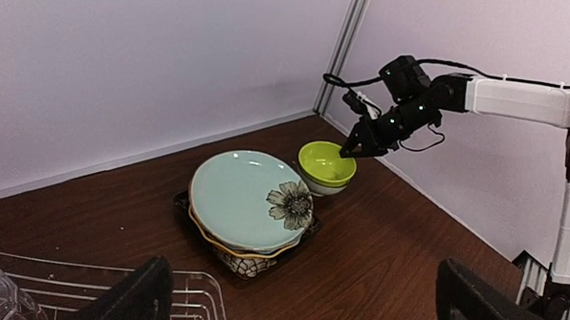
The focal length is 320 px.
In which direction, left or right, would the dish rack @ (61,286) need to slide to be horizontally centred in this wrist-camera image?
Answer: right
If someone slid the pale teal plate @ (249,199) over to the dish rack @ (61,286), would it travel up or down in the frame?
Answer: down
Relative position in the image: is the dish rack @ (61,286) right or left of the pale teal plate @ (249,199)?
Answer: left
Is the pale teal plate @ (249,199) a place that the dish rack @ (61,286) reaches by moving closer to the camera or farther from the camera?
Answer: farther
